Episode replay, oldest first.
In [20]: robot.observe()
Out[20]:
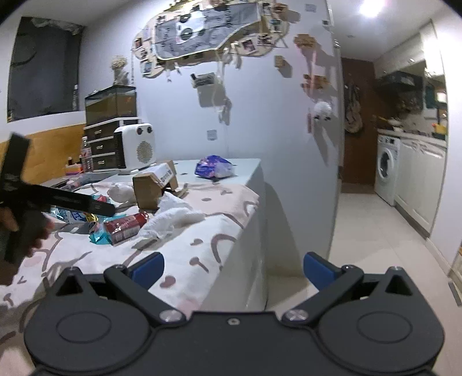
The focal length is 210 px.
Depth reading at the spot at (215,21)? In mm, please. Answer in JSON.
{"answer_mm": 857}
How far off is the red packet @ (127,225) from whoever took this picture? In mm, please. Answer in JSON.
{"answer_mm": 358}
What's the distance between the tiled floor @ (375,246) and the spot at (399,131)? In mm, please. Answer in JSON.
{"answer_mm": 1602}
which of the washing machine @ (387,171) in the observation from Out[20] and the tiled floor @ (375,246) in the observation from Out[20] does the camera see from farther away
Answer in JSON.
{"answer": "washing machine"}
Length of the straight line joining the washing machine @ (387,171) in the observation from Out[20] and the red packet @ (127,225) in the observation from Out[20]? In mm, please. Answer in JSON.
{"answer_mm": 2802}
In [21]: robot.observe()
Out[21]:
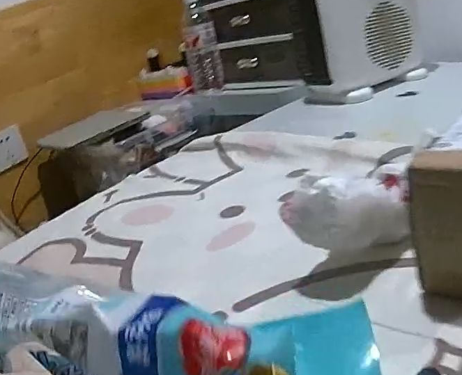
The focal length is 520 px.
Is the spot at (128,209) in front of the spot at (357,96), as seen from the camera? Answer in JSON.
{"answer": true}
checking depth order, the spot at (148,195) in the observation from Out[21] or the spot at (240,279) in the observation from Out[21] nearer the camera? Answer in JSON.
{"answer": "spot at (240,279) in the observation from Out[21]"}
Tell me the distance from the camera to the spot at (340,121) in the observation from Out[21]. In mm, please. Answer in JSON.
{"answer_mm": 680}
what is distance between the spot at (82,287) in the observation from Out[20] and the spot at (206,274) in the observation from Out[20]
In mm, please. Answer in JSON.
{"answer_mm": 227}
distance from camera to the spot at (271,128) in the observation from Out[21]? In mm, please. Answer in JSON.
{"answer_mm": 732}
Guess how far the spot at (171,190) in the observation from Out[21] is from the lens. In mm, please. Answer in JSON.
{"answer_mm": 573}
